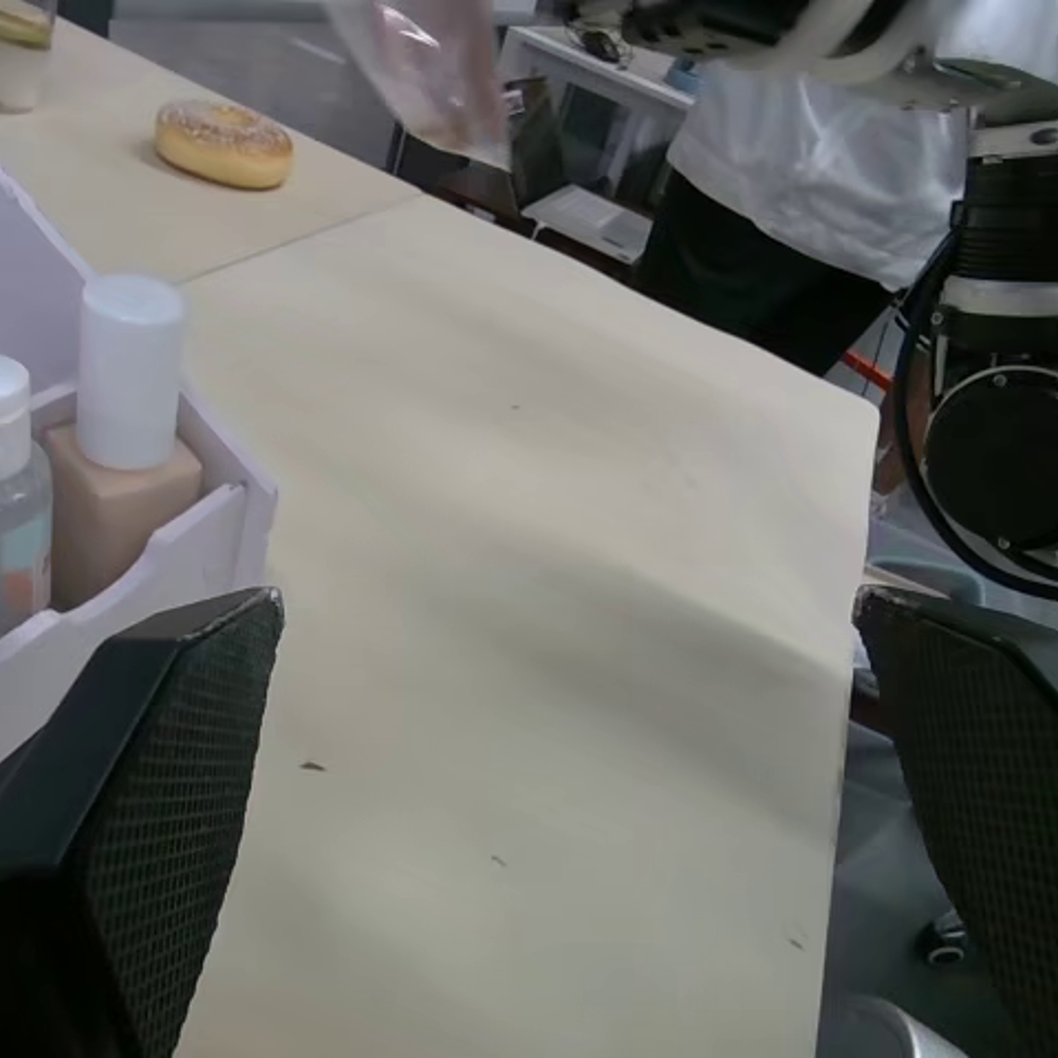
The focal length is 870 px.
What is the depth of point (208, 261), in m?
0.492
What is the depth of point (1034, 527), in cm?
28.9
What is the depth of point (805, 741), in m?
0.331
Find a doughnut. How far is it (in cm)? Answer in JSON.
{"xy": [223, 146], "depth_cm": 56.4}
